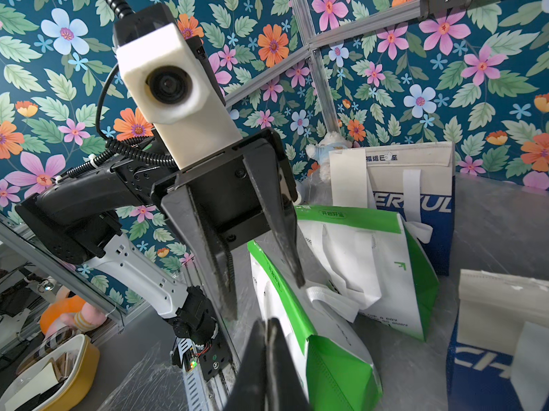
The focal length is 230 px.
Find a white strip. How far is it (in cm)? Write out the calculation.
Location: (347, 160)
Edge pixels: (331, 180), (366, 178)
Span in pixels = √((366 − 331)² + (180 − 178)²) = 35 px
True span ≈ 6.4 cm
Depth = focal length × true span ÷ span in pixels = 230 × 6.4 ÷ 35 = 42.1 cm
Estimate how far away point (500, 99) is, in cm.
47.7
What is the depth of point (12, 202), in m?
0.611
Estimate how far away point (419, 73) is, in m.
0.576
